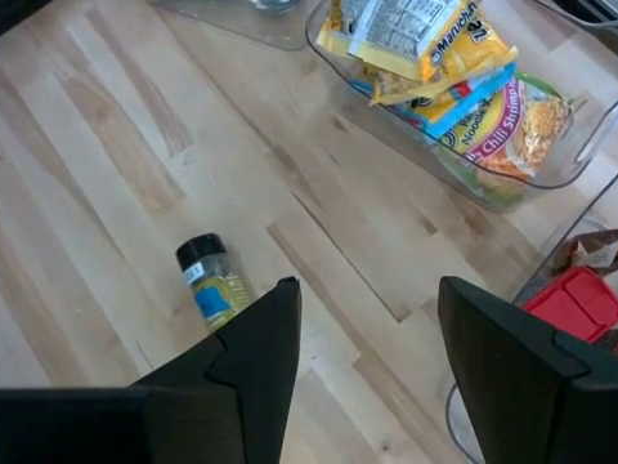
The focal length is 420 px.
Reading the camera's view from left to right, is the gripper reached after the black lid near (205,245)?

yes

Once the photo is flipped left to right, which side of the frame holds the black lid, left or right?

right

